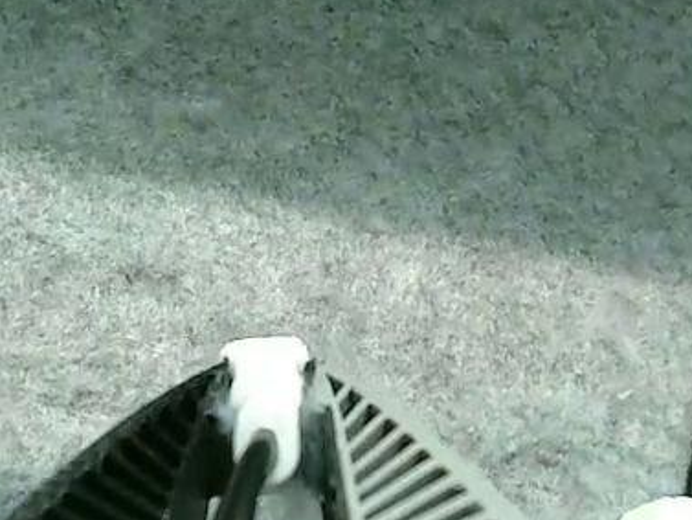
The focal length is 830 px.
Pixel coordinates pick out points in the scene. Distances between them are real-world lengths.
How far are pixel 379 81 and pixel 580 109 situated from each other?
6.8 centimetres

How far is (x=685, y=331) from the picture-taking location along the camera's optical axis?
0.808 ft

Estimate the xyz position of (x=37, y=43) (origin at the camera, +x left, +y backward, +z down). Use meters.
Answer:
(0.083, -0.221, -0.059)

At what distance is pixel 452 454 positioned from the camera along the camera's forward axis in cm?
10.9

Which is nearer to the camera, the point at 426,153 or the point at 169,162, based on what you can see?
the point at 169,162

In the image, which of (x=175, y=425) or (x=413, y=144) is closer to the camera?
(x=175, y=425)

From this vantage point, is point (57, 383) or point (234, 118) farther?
point (234, 118)

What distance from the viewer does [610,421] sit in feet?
0.743

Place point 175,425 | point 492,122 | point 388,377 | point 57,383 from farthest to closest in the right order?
point 492,122 > point 388,377 > point 57,383 > point 175,425

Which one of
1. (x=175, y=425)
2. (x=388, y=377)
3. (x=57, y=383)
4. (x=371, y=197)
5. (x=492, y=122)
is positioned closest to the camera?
(x=175, y=425)

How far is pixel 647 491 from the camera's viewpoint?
221 mm

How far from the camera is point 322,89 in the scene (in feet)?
0.800

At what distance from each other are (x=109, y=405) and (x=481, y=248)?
11.1 cm

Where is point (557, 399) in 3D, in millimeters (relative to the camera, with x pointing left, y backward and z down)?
(-56, -224, 37)

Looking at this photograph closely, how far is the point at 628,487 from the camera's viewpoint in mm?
220

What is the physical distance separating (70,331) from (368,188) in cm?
9.1

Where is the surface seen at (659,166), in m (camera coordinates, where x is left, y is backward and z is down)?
(-0.099, -0.271, -0.030)

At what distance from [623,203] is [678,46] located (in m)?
0.074

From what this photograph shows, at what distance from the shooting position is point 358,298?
0.718 ft

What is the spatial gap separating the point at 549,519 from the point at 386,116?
4.71 inches

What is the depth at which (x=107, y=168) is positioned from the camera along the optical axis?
0.696 ft

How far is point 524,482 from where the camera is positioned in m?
0.212

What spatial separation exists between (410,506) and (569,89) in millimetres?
203
